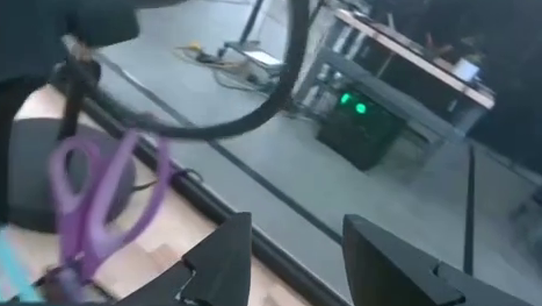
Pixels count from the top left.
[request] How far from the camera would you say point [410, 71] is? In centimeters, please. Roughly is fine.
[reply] about 271 centimeters
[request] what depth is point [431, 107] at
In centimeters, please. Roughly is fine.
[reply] about 271 centimeters
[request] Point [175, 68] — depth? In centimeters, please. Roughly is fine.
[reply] about 283 centimeters
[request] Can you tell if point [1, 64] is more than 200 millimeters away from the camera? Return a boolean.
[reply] false
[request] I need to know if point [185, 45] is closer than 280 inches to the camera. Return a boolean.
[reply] true
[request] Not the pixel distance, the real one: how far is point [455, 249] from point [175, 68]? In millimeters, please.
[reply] about 2337 millimeters
